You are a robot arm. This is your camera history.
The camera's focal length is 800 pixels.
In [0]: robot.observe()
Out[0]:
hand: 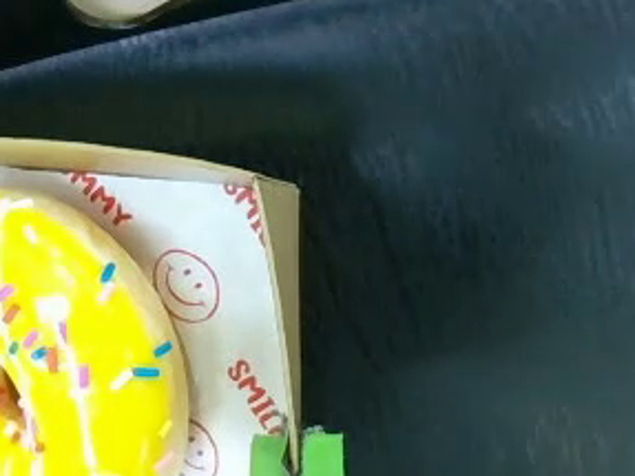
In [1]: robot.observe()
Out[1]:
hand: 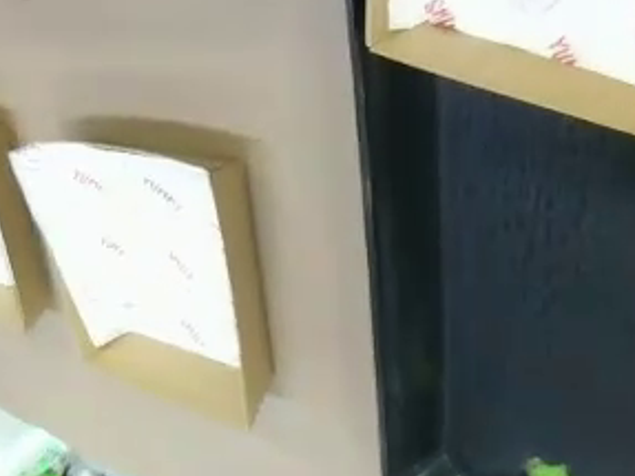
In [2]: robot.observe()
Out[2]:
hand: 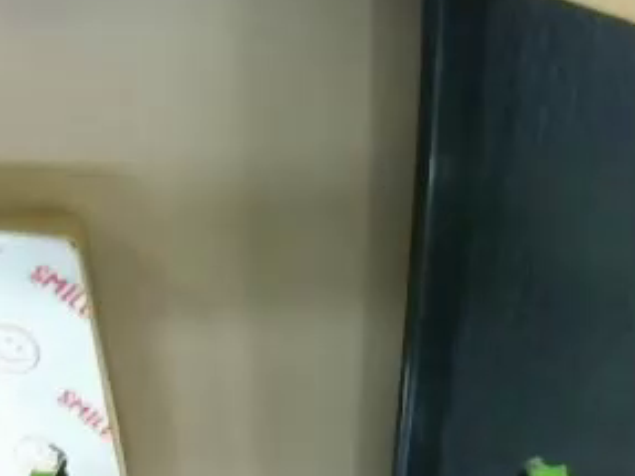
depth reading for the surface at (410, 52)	183mm.
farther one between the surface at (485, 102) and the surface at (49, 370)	The surface at (49, 370).
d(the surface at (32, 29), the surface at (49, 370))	101mm.
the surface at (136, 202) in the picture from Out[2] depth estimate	200mm.
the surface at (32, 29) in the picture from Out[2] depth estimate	178mm.
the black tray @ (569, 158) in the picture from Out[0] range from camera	197mm.
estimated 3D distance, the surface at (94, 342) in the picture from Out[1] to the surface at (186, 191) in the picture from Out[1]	138mm.
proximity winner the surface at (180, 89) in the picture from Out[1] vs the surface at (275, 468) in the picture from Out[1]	The surface at (180, 89) in the picture from Out[1].
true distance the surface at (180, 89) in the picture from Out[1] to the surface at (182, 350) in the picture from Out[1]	158mm.
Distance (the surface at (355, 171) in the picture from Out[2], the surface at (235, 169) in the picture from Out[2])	29mm.
